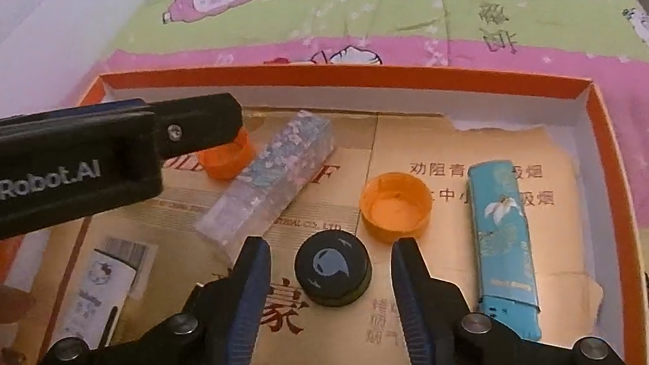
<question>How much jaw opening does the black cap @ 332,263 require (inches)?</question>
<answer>1.1 in.</answer>
